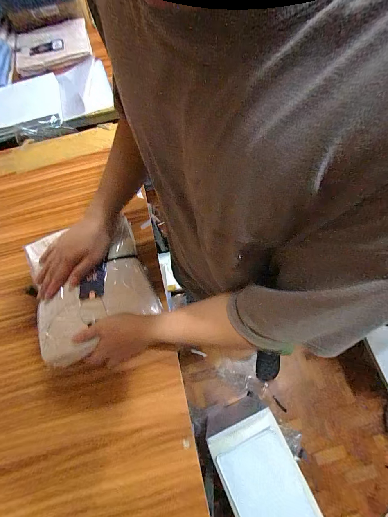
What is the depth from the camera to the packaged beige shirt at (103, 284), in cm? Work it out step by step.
Edge pixels: (40, 353), (162, 305)
Physical span across the view ≈ 25.9 cm
Apparent span = sqrt((162 - 40)^2 + (353 - 305)^2) = 131 px
Focal length ≈ 250 px
Distance from the camera = focal length * physical span / apparent span = 250 * 25.9 / 131 = 49.4 cm
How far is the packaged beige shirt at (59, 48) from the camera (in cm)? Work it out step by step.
Edge pixels: (15, 58), (89, 38)
Physical span across the view ≈ 27.1 cm
Apparent span = sqrt((89 - 15)^2 + (58 - 38)^2) = 77 px
Distance from the camera = focal length * physical span / apparent span = 250 * 27.1 / 77 = 88.0 cm
